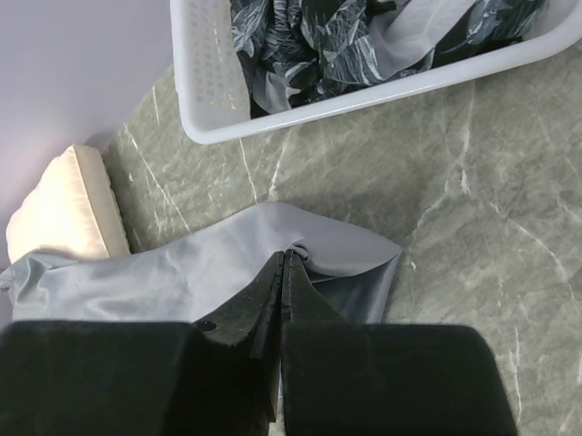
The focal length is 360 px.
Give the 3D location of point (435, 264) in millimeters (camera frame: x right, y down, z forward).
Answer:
(131, 47, 342)

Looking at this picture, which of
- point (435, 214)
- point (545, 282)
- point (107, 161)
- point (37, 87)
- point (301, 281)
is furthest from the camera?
point (107, 161)

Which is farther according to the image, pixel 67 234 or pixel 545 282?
pixel 67 234

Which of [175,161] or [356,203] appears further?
[175,161]

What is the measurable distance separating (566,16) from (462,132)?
0.421 ft

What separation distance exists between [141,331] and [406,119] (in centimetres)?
35.9

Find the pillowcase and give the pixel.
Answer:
(346, 250)

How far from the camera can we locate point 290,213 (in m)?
0.39

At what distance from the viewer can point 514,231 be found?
1.006ft

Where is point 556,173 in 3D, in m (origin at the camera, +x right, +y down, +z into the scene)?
(0.212, -0.036, 0.291)

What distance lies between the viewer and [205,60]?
38.5cm

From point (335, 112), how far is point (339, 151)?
11.5cm

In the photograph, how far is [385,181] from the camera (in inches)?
14.43

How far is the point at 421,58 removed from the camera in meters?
0.28

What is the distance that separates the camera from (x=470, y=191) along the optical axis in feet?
1.06

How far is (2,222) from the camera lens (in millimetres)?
701

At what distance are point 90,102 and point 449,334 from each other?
0.63 metres

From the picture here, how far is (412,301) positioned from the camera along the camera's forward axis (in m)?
0.35
